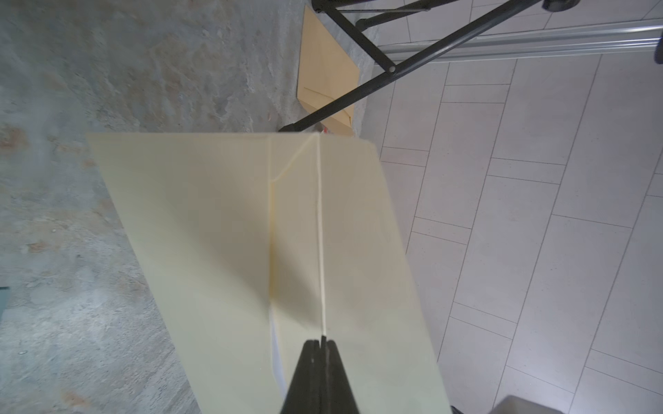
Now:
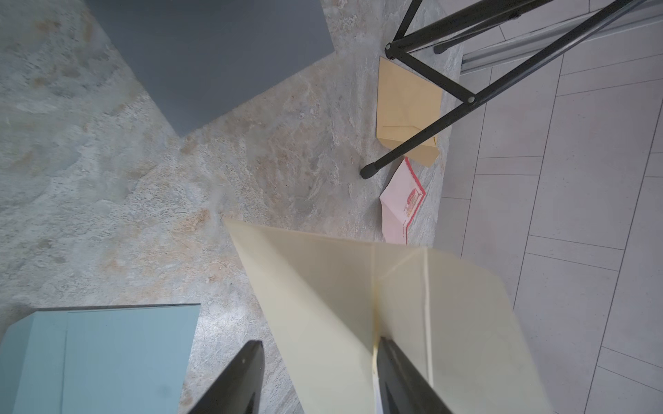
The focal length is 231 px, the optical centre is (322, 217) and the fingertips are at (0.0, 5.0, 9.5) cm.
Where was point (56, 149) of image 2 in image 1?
out of view
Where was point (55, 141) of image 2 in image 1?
out of view
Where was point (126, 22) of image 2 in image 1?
out of view
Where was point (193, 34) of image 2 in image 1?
out of view
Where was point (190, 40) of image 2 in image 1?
out of view
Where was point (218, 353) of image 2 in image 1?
[53, 361]
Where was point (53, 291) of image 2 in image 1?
out of view
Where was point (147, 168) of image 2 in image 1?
out of view
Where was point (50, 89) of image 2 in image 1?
out of view
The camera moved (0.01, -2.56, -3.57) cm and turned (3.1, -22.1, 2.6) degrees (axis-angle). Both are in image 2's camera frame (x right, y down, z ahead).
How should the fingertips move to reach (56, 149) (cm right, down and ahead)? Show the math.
In image 1: out of view, so can't triangulate
Depth by eye ≈ 15.6 cm
Right of the camera ≈ -17.9 cm
Down from the camera ≈ -4.4 cm
Offset = (right, down, depth) - fingertips = (-17.9, -4.4, 15.6) - (0.0, 5.0, 9.5) = (-17.9, -9.4, 6.1) cm
If I closed now, would that point be between the fingertips? no
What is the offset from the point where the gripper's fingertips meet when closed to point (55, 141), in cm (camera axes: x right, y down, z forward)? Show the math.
In image 1: out of view, so can't triangulate
Depth by eye ≈ 15.6 cm
Right of the camera ≈ -18.0 cm
Down from the camera ≈ -4.9 cm
Offset = (right, down, depth) - fingertips = (-18.0, -4.9, 15.6) - (0.0, 5.0, 9.5) = (-18.0, -9.9, 6.1) cm
If I closed now, would that point be between the fingertips? no
